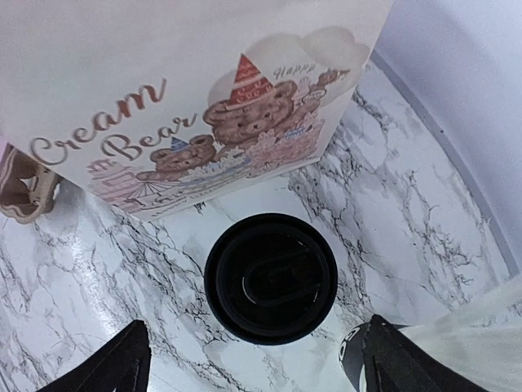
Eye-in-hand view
<question>In which direction and by how much should the end effector translate sideways to align with the black lid at (271, 271)?</question>
<answer>10 millimetres right</answer>
<question>Along the gripper's forward direction, how far do the fingertips have left to the brown cup carrier at (28, 184)?</question>
<answer>About 214 millimetres</answer>
<question>The brown cup carrier at (28, 184) — left of the gripper or not? Reply YES or NO.</question>
<answer>YES</answer>
<question>How much more forward travel do the fingers need to be level with the black lid at (271, 271)?</question>
<answer>About 71 millimetres</answer>
